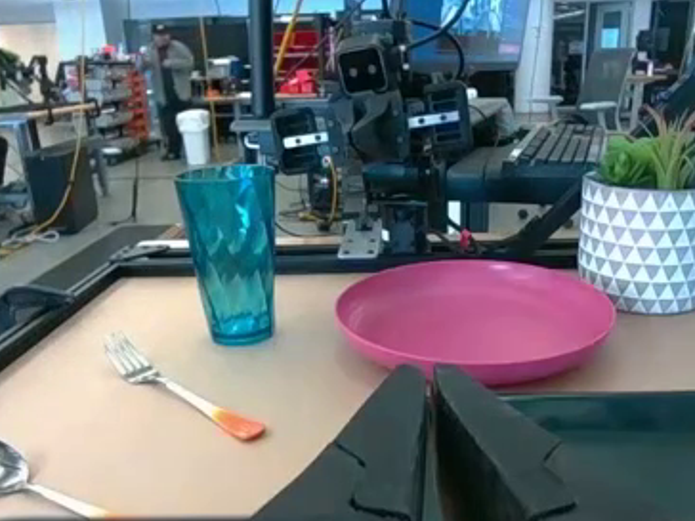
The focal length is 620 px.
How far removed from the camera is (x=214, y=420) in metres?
0.478

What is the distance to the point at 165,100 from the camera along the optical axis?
5.455 meters

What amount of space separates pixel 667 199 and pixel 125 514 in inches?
21.16

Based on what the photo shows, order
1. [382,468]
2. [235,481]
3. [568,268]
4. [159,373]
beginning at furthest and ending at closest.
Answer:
[568,268], [159,373], [235,481], [382,468]

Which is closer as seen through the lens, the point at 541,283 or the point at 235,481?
the point at 235,481

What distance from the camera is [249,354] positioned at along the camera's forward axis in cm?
57.8

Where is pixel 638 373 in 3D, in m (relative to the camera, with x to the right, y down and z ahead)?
(0.251, 0.097, 0.520)

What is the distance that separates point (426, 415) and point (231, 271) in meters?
0.503

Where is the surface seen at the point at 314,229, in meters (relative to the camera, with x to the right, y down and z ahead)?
(-0.046, -0.042, 0.870)

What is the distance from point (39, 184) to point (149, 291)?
14.185 ft

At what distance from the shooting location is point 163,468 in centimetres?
42.8

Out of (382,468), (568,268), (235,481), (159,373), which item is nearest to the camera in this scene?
(382,468)

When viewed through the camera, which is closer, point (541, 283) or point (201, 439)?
point (201, 439)

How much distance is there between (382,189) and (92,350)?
14.58 inches

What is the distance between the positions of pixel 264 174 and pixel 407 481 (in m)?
0.524

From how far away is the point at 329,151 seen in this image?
61.6cm

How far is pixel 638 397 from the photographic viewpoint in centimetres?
41.7

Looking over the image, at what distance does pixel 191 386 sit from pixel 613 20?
5.259m

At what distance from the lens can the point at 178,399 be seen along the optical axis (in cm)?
51.5

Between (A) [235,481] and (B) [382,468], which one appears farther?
(A) [235,481]

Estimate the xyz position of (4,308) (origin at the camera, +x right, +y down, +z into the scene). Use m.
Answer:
(-0.384, 0.054, 0.702)

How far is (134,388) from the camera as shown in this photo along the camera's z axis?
53.7cm

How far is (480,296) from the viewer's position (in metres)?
0.658
